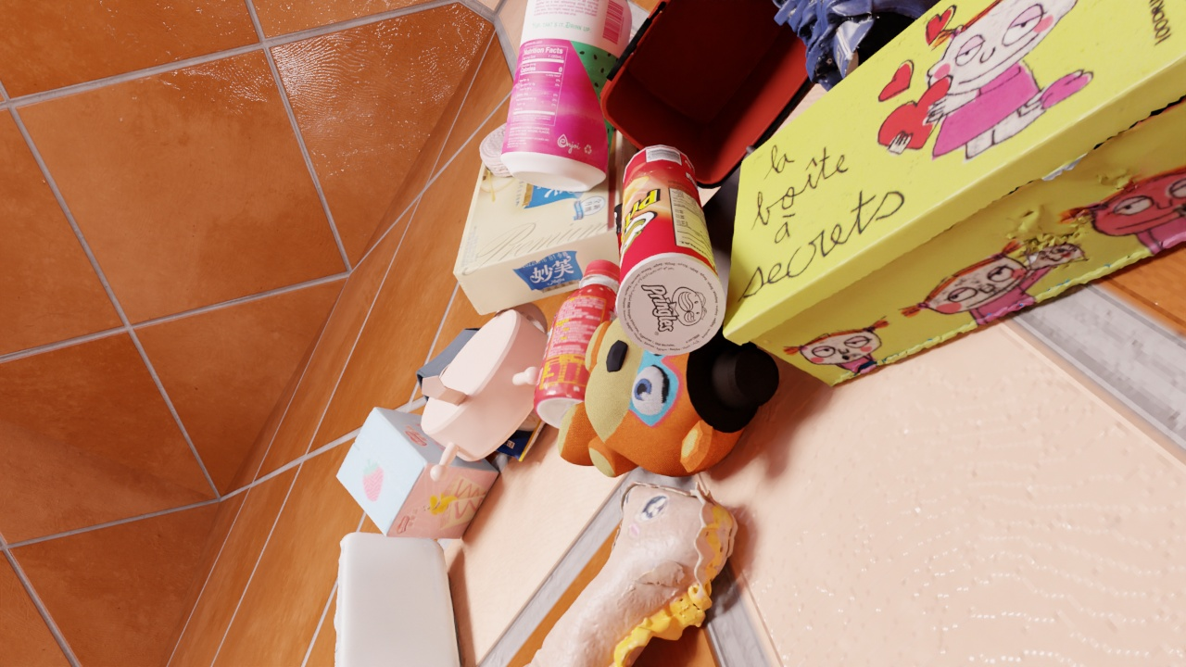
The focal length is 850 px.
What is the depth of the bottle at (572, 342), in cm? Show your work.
Opposite edges: (604, 260), (545, 423)
Real span across the view: about 13.5 cm
Span in pixels = sqrt((604 - 545)^2 + (423 - 260)^2) = 173 px
Distance from the camera = focal length * real span / span in pixels = 850 * 13.5 / 173 = 66.3 cm
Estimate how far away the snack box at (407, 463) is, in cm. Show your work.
Opposite edges: (351, 445), (472, 517)
Real span across the view: about 12.9 cm
Span in pixels = sqrt((472 - 351)^2 + (517 - 445)^2) = 141 px
Distance from the camera = focal length * real span / span in pixels = 850 * 12.9 / 141 = 77.8 cm
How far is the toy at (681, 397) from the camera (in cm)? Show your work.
Opposite edges: (585, 391), (776, 391)
Real span across the view: about 11.2 cm
Span in pixels = 776 - 585 = 191 px
Distance from the camera = focal length * real span / span in pixels = 850 * 11.2 / 191 = 49.8 cm
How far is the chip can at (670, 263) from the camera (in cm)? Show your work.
Opposite edges: (670, 146), (670, 355)
Real span across the view: about 12.2 cm
Span in pixels = 355 - 146 = 209 px
Distance from the camera = focal length * real span / span in pixels = 850 * 12.2 / 209 = 49.6 cm
